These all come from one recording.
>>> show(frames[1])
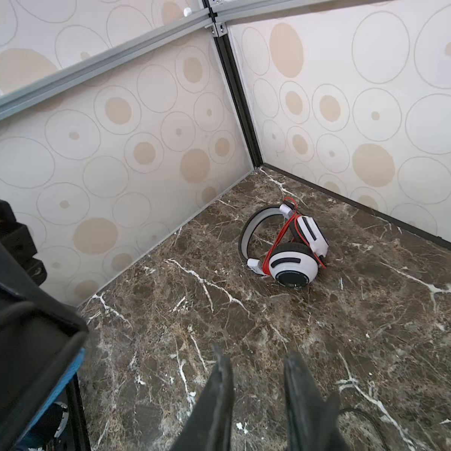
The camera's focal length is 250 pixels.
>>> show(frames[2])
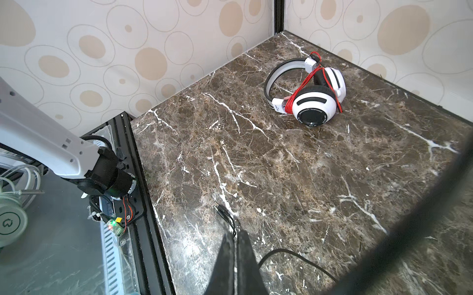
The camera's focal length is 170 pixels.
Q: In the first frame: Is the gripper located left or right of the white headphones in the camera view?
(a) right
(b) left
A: (b) left
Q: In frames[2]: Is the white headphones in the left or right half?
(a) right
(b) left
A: (a) right
